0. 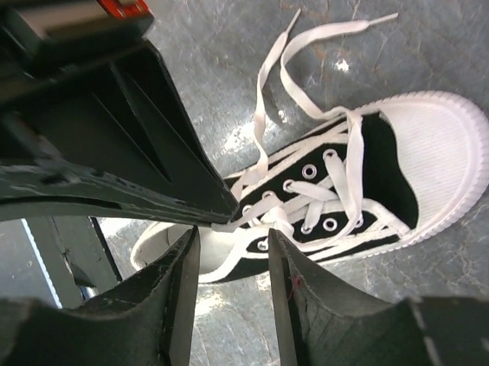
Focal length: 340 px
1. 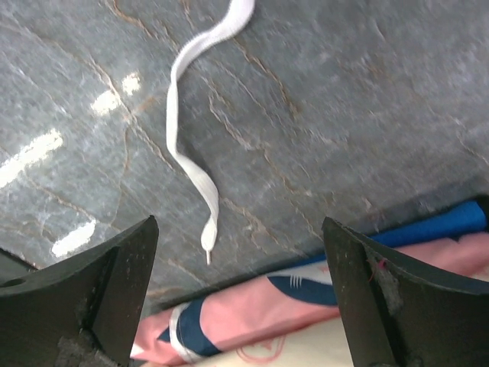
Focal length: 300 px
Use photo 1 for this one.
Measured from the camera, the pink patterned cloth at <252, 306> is 210 millimeters away.
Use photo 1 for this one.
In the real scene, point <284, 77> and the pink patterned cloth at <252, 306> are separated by 153 millimeters, point to point.
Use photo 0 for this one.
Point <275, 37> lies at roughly 267 millimeters from the camera.
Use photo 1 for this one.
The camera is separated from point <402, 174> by 184 millimeters.
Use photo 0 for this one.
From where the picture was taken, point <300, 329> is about 75 millimeters away.
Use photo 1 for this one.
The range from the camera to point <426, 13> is 128 millimeters.
